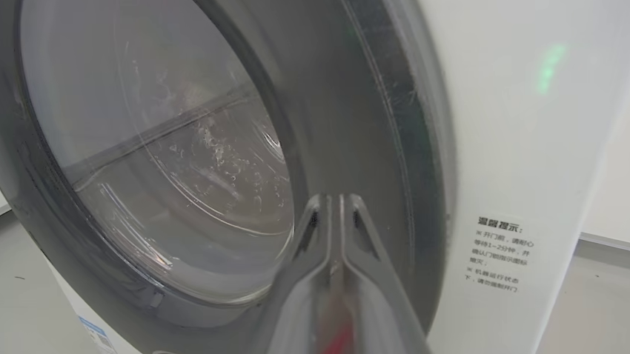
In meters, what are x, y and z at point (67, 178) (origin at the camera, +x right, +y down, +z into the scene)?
(-0.242, 0.001, 0.356)

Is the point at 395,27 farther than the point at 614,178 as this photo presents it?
No

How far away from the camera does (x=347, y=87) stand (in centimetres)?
14.7

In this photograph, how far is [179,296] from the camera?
352 mm

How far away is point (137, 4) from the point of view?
25.3 cm

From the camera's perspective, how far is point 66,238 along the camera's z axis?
1.197ft

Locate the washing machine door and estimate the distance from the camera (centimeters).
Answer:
(365, 128), 15.1 centimeters

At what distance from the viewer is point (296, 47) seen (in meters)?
0.151

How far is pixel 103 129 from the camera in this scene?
34.0cm

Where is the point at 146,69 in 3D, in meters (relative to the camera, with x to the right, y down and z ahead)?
(-0.137, -0.088, 0.297)

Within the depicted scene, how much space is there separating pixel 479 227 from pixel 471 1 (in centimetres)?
10.8

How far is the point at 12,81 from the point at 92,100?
0.060 meters

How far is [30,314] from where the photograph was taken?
0.723 meters

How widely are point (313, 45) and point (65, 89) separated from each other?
272 millimetres

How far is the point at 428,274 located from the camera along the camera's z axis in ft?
0.571

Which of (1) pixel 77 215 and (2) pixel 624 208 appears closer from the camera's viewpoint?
(1) pixel 77 215

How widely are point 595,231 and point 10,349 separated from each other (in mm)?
1146

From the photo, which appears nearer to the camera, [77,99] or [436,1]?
[436,1]
